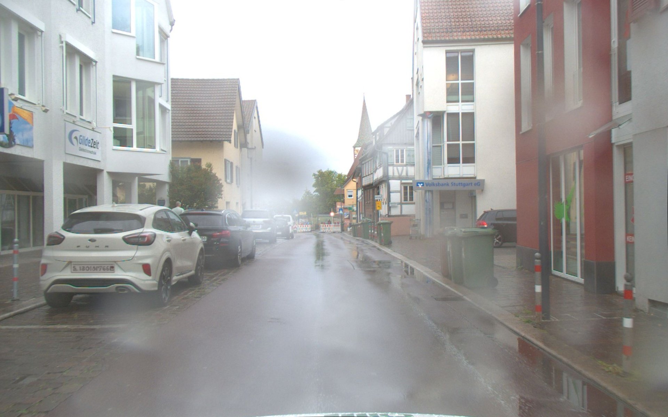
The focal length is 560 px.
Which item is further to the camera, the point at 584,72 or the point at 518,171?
the point at 518,171

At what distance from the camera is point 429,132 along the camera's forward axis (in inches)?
1079

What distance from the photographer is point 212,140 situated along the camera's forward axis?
3802 centimetres

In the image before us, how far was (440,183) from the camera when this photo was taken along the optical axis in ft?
89.2

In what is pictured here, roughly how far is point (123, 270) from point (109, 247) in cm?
39

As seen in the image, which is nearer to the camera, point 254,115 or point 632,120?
point 632,120

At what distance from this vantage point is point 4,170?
19184mm

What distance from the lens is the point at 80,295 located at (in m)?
7.99

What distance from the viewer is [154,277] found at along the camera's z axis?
819 centimetres

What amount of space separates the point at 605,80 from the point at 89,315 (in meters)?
8.85

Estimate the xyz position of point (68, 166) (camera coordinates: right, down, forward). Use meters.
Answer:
(-9.27, -1.26, 19.21)

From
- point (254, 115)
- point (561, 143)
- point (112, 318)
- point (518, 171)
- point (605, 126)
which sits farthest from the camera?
point (254, 115)

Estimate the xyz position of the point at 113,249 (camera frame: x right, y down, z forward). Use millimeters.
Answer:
(-3240, 604, 8066)

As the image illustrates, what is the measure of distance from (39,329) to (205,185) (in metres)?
23.3

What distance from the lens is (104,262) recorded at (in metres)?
8.07

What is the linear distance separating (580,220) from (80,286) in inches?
340

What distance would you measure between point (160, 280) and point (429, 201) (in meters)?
20.4

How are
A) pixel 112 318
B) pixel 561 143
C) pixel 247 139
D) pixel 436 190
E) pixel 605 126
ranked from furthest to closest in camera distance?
pixel 247 139, pixel 436 190, pixel 561 143, pixel 605 126, pixel 112 318

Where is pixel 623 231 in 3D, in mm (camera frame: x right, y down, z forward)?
(4746, 418, 9369)

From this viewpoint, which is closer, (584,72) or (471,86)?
(584,72)

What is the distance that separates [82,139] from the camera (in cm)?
1906

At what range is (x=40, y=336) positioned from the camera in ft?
25.6

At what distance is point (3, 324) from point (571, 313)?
25.3 ft
